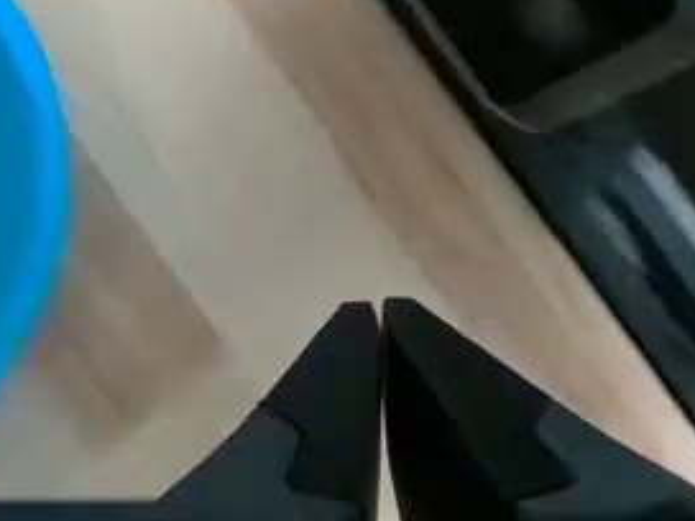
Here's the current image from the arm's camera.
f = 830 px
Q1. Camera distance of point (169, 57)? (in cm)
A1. 11.9 centimeters

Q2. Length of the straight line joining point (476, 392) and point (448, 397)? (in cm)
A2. 0.3 centimeters

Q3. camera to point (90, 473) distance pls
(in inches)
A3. 4.3 inches

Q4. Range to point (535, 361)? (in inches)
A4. 5.2 inches

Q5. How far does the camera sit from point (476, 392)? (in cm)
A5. 7.9 centimeters

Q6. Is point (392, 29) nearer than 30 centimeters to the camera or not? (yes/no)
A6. Yes

